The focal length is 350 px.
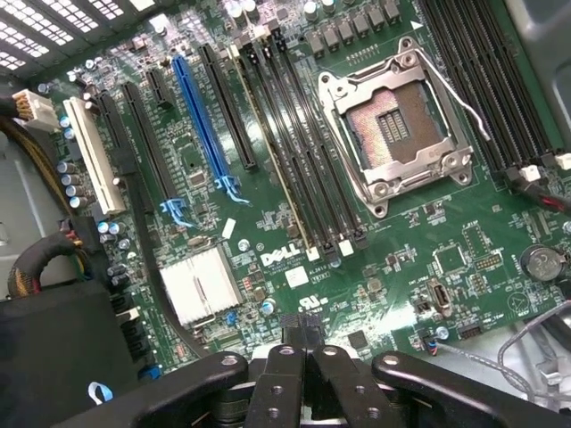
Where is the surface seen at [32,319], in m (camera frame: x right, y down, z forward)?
(-0.126, 0.051, 0.173)

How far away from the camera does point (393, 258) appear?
0.228m

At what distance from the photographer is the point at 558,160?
20.0 cm

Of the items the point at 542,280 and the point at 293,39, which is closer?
the point at 542,280

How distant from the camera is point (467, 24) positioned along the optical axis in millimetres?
218

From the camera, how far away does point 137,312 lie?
0.253m

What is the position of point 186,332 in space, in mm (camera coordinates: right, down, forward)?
(-69, 80, 245)

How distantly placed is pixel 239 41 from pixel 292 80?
46 mm

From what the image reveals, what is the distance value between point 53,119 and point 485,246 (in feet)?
1.024

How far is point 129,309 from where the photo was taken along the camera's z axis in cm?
25.0

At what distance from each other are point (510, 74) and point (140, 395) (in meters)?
0.255

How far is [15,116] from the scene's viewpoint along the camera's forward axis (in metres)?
0.222

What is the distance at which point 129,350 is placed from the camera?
0.797 feet

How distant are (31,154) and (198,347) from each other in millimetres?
177

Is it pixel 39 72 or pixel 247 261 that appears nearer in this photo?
pixel 247 261

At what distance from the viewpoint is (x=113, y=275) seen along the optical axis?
0.246m

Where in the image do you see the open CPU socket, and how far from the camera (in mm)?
[393,135], 226 mm

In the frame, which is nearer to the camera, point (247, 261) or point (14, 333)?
point (14, 333)
